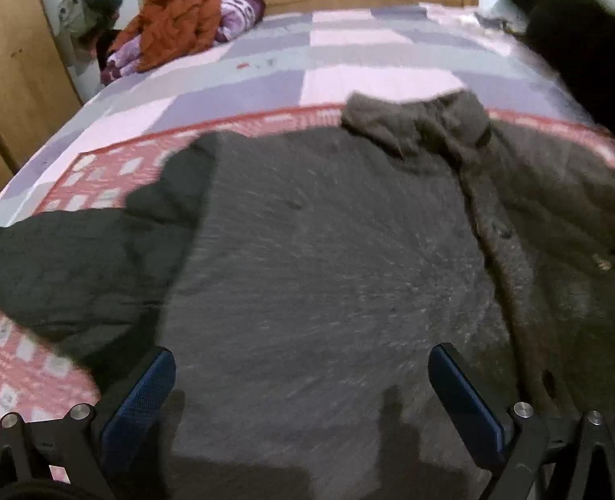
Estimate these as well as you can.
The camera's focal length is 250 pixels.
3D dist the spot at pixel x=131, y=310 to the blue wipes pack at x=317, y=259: No blue wipes pack in view.
